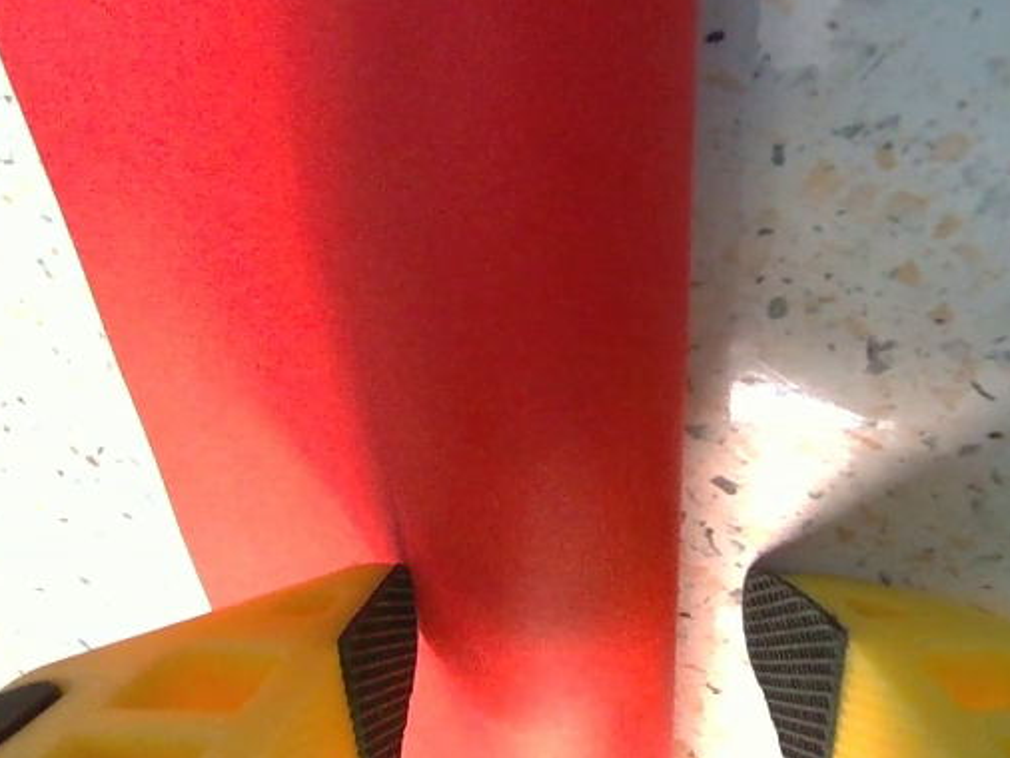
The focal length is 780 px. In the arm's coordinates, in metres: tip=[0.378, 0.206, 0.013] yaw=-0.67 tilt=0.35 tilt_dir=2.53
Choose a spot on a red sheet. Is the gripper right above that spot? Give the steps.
Red sheet: pixel (354, 84)
Where the gripper would land: (593, 601)
Offset right in the image ~ -0.023 m
Offset up in the image ~ 0.060 m
Image right, in the arm's axes = (cos(yaw), sin(yaw)) = (cos(-0.67), sin(-0.67)) = (0.784, -0.621)
Image up, in the arm's axes = (-sin(yaw), cos(yaw)) = (0.621, 0.784)
Move = offset right * image right + offset up * image up = -0.023 * (0.784, -0.621) + 0.060 * (0.621, 0.784) = (0.019, 0.061) m
Target = tip + move = (0.378, 0.206) + (0.019, 0.061) = (0.397, 0.267) m
Length of the move = sqrt(0.019**2 + 0.061**2) = 0.064 m
Lined up (within 0.02 m)? 0.064 >= 0.02, so no
